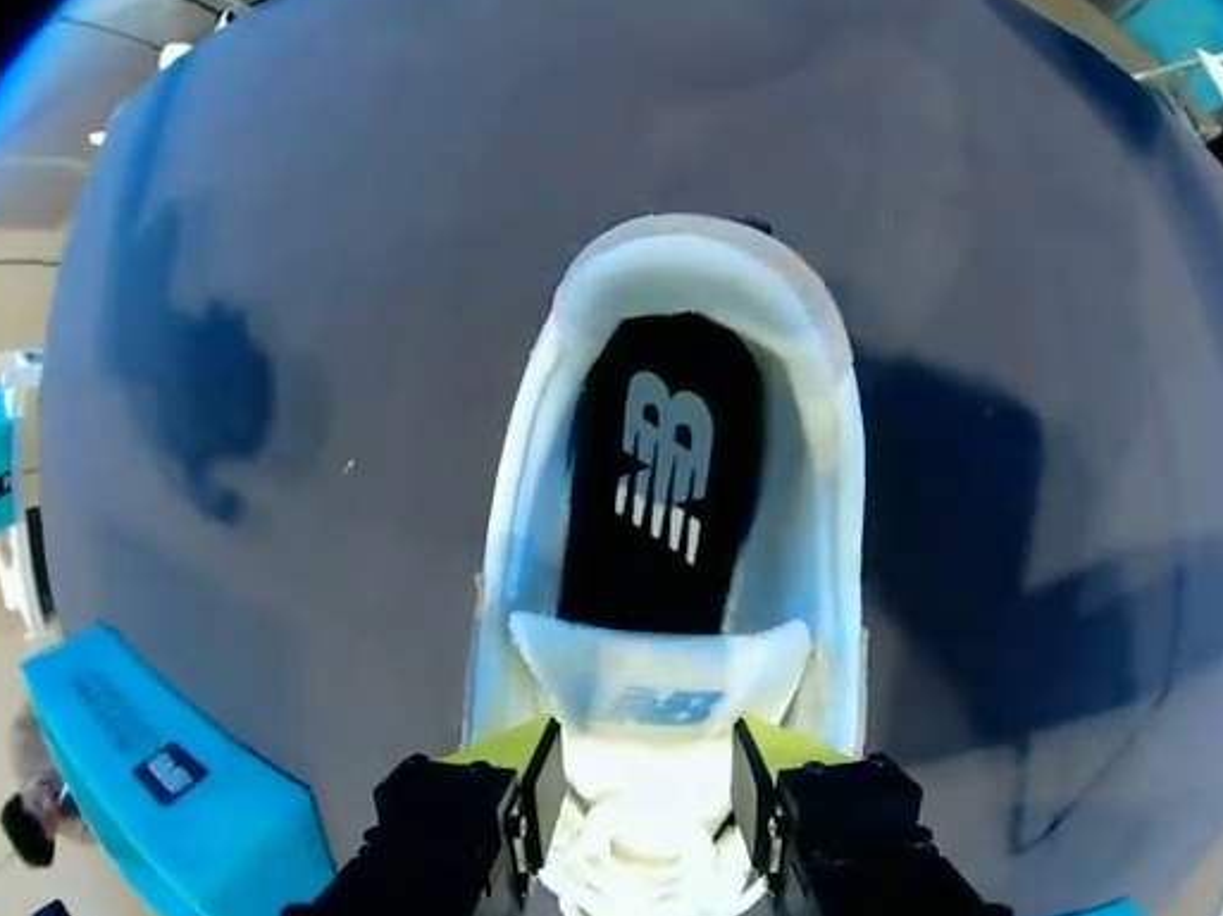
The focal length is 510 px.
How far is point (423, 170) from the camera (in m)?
0.176
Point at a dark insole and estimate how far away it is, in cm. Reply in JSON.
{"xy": [671, 406], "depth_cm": 14.9}
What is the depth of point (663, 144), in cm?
16.5
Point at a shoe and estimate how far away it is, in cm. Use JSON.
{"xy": [671, 576], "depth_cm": 16.1}
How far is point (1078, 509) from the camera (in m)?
0.173
